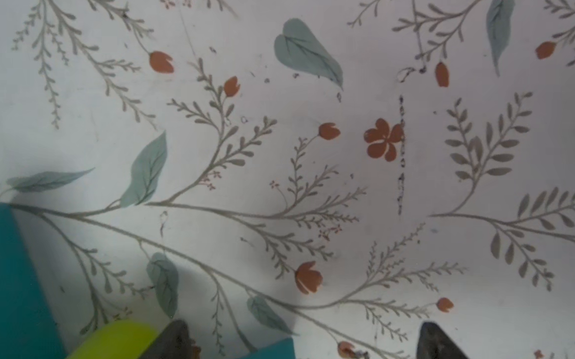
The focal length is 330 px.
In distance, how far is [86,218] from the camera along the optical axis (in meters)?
0.130

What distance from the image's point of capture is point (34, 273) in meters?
0.128

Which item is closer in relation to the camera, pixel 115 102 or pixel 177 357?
pixel 177 357

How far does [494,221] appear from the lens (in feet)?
0.463

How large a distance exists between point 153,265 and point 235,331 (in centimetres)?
4.0

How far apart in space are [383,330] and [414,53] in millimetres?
108

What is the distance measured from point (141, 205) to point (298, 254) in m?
0.063

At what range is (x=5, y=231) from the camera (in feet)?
0.397

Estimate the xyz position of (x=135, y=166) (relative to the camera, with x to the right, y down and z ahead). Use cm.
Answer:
(-5.8, -0.5, 13.0)

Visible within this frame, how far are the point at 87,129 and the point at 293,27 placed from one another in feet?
0.287

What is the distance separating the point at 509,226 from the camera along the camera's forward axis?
142 millimetres

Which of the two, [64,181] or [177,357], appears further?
[64,181]

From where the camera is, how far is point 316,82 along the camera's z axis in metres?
0.134

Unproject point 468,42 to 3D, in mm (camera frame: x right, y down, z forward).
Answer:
(79, -56, 138)

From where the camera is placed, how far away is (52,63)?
0.416 ft

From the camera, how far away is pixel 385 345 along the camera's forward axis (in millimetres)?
139

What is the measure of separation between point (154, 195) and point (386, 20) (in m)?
0.115

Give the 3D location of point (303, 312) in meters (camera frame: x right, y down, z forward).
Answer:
(0.007, 0.049, 0.136)

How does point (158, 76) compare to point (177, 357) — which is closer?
point (177, 357)

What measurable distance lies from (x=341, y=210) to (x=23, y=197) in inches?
4.69

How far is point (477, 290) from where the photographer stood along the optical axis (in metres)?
0.141
